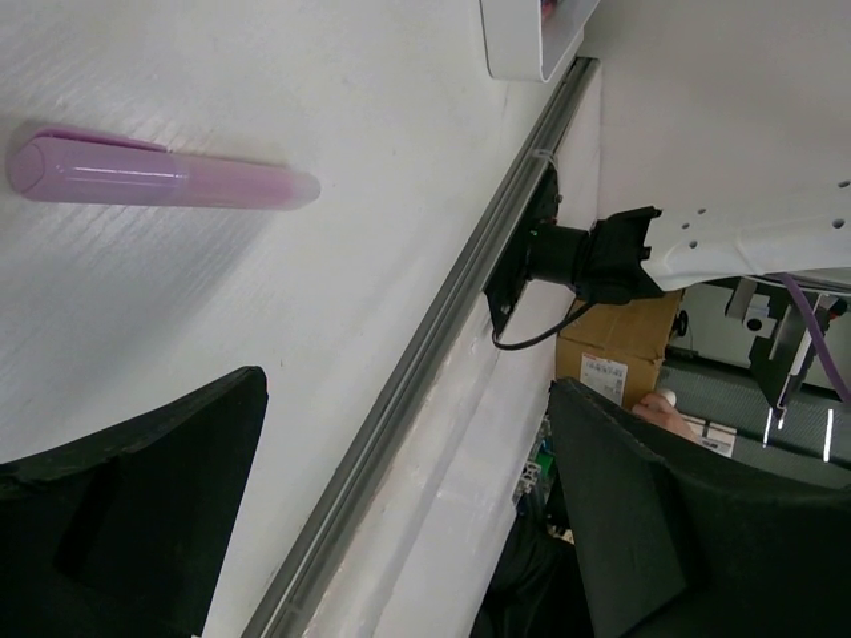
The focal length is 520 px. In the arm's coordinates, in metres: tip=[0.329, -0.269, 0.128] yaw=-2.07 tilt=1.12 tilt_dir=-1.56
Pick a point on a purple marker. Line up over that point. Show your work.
Purple marker: pixel (67, 165)
Going straight down, the gripper lands at: (150, 305)
Gap right in the picture ≈ -0.025 m
Gap up in the picture ≈ 0.057 m
Picture right, in the arm's axes = (cos(yaw), sin(yaw)) = (cos(-2.07), sin(-2.07)) = (-0.479, -0.878)
Picture up, in the arm's axes = (-sin(yaw), cos(yaw)) = (0.878, -0.479)
Move = gap right × picture right + gap up × picture up = -0.025 × (-0.479, -0.878) + 0.057 × (0.878, -0.479) = (0.062, -0.005) m
Target = tip + move = (0.329, -0.269) + (0.062, -0.005) = (0.391, -0.274) m
Distance to move = √(0.062² + (-0.005)²) = 0.062 m
Lined up already (within 0.02 m)? 0.062 ≥ 0.02, so no
